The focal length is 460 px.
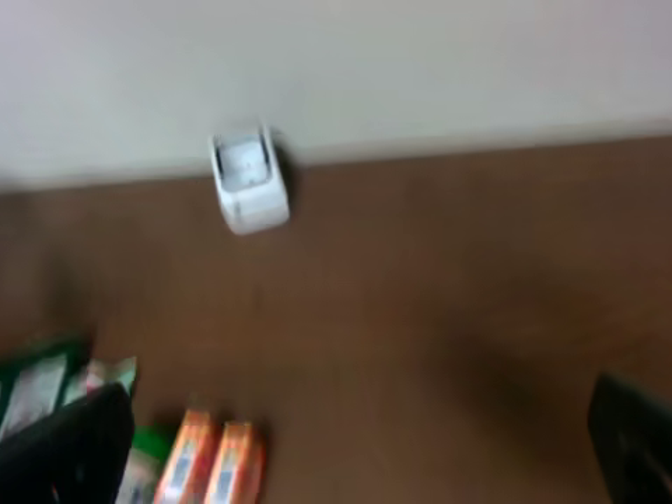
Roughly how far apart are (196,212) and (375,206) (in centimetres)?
27.9

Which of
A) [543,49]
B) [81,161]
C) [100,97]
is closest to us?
[543,49]

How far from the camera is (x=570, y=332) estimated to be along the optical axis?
1.546 feet

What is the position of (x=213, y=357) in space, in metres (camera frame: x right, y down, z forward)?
(-0.140, 0.122, 0.529)

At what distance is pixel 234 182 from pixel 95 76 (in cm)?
25.7

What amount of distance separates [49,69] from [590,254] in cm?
76.9

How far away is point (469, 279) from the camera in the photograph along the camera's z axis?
0.54 metres

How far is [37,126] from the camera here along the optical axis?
735 millimetres

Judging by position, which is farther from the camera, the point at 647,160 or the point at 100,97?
the point at 100,97

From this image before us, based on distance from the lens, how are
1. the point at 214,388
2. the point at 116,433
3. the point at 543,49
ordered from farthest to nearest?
the point at 543,49, the point at 214,388, the point at 116,433

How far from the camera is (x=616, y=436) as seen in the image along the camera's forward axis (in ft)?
0.27

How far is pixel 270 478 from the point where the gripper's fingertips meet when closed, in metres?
0.39

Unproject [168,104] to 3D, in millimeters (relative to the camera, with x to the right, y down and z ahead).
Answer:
(-247, -219, 679)

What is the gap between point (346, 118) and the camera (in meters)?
0.67

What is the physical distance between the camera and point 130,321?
1.921 ft

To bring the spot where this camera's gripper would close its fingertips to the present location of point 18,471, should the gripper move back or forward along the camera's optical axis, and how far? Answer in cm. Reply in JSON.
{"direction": "back", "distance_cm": 2.8}

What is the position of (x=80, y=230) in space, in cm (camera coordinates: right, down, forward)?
(-40.3, -3.4, 72.8)

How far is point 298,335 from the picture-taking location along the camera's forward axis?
1.734ft

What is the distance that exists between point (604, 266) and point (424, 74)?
0.33 meters

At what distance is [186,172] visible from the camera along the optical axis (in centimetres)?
77.7

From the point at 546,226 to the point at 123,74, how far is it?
61.6 centimetres

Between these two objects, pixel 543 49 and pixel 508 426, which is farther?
pixel 543 49

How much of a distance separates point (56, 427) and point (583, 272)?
552 millimetres

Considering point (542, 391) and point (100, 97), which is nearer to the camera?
point (542, 391)

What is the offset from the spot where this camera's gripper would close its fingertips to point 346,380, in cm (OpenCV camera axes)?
(0.9, 10.1, 38.7)

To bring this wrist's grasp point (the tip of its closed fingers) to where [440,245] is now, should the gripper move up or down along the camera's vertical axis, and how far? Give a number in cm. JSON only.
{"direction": "up", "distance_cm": 4.3}

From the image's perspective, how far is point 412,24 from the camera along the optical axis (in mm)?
557
